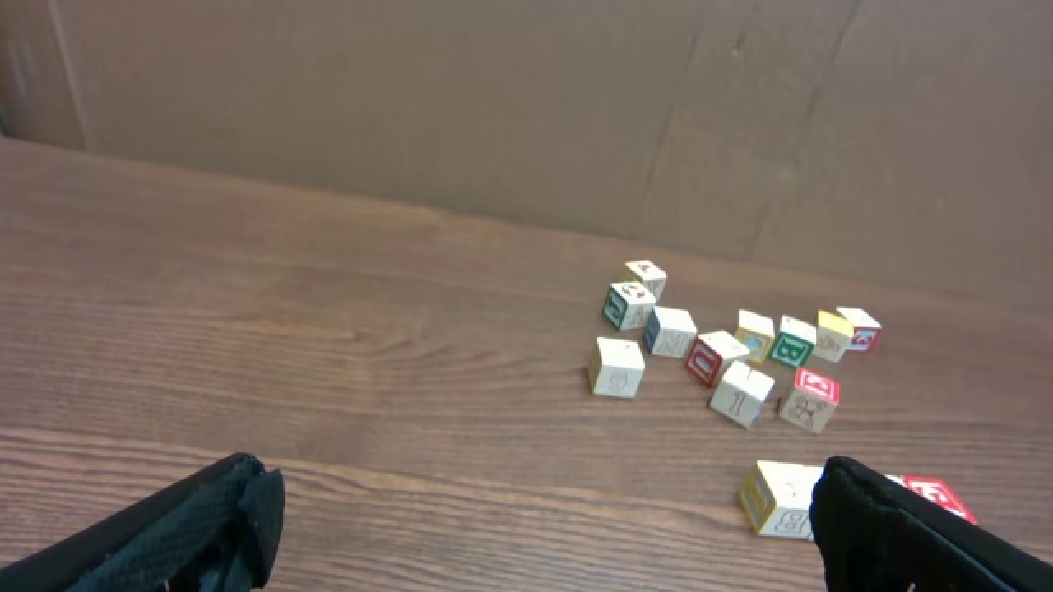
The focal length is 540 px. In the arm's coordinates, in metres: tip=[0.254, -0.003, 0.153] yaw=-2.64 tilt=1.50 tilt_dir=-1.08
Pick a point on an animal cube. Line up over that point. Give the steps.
Animal cube: at (616, 369)
Going straight down, the gripper lands: below the image
Error right in the image ≈ 0.086 m
Error up in the image ≈ 0.223 m
Image right, in the arm's axes = (cos(yaw), sin(yaw)) = (cos(-2.64), sin(-2.64)) = (-0.877, -0.481)
Image up, in the arm's axes = (-sin(yaw), cos(yaw)) = (0.481, -0.877)
Move = error right · image right + error up · image up = 0.086 · (-0.877, -0.481) + 0.223 · (0.481, -0.877) = (0.032, -0.237) m
Goal = tip + move = (0.254, -0.003) + (0.032, -0.237) = (0.286, -0.240) m
Length of the move = √(0.032² + (-0.237)²) = 0.239 m
Lined up already (within 0.02 m)? 0.239 ≥ 0.02, so no
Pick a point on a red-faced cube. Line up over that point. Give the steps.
Red-faced cube: at (718, 347)
Going straight down, the gripper lands: below the image
Error right in the image ≈ 0.169 m
Error up in the image ≈ 0.263 m
Image right, in the arm's axes = (cos(yaw), sin(yaw)) = (cos(-2.64), sin(-2.64)) = (-0.877, -0.481)
Image up, in the arm's axes = (-sin(yaw), cos(yaw)) = (0.481, -0.877)
Move = error right · image right + error up · image up = 0.169 · (-0.877, -0.481) + 0.263 · (0.481, -0.877) = (-0.022, -0.312) m
Goal = tip + move = (0.254, -0.003) + (-0.022, -0.312) = (0.232, -0.315) m
Length of the move = √((-0.022)² + (-0.312)²) = 0.313 m
Lined up already (within 0.02 m)? 0.313 ≥ 0.02, so no
